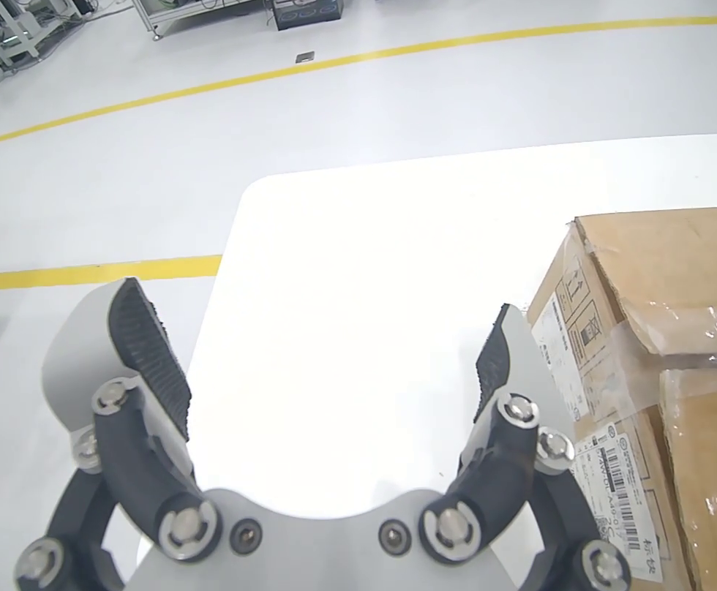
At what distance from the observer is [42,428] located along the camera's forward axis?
1.015 meters

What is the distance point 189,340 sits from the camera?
114.4 centimetres

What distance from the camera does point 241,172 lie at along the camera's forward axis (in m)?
1.597

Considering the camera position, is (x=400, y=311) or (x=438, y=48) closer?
(x=400, y=311)

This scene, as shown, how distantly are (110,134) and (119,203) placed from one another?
0.745 m

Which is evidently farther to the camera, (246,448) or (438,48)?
(438,48)

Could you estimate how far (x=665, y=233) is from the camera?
0.815 feet

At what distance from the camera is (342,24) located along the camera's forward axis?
2302mm

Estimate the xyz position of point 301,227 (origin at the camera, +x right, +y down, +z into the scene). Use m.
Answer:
(-0.086, -0.103, 0.519)

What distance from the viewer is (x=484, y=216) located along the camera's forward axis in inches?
19.14

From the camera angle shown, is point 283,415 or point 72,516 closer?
point 72,516

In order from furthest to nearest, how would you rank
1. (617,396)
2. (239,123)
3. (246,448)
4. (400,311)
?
(239,123)
(400,311)
(246,448)
(617,396)

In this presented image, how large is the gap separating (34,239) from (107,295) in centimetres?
214.9

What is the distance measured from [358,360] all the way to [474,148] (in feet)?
4.498

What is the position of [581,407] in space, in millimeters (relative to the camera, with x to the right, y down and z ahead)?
(162, 81, 266)

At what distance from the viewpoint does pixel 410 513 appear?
0.062 metres

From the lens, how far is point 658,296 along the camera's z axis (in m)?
0.222

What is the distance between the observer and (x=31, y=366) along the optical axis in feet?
3.769

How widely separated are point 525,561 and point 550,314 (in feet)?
0.682

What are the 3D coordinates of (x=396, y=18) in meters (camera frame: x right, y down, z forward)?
(0.257, -1.815, 2.236)

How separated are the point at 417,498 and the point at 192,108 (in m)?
2.460

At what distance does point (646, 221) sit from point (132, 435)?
0.323 meters

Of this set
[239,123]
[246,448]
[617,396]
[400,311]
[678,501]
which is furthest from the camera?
[239,123]
